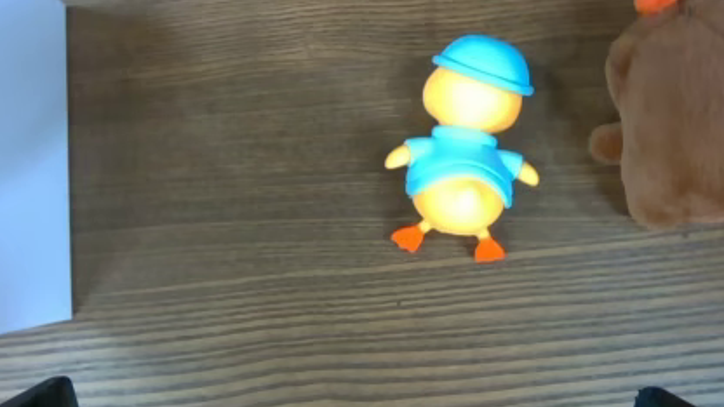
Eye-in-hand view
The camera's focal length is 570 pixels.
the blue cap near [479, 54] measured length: 4 cm
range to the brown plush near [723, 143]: 24 cm
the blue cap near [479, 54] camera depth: 28 cm
